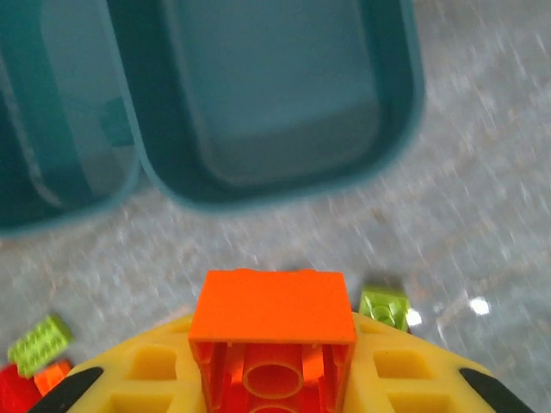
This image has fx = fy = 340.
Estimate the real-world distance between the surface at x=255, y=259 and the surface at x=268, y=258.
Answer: 11 millimetres
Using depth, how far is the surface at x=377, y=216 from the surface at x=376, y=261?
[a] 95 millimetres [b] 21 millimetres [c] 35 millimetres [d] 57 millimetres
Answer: [c]
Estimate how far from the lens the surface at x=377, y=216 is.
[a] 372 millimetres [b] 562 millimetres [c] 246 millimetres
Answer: [c]
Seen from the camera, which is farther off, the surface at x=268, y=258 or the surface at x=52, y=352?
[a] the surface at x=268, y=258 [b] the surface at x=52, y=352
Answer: [b]
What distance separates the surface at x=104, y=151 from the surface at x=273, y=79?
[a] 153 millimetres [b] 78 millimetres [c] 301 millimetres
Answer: [a]
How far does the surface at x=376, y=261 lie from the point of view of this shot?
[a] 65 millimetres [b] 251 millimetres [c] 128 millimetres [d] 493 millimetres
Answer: [b]
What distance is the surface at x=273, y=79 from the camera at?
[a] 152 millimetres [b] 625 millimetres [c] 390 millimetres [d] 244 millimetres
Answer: [d]
